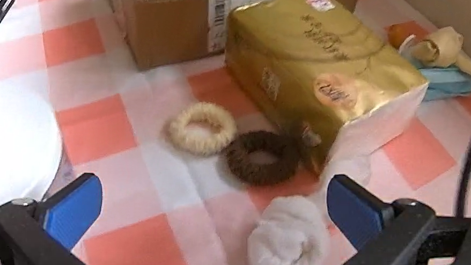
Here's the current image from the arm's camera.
if the fingers only open to 8 centimetres, is the gold tissue pack narrow enough for them? Return JSON.

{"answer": false}

For horizontal centring in the photo, must the gold tissue pack travel left or right? Return JSON.

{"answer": "left"}

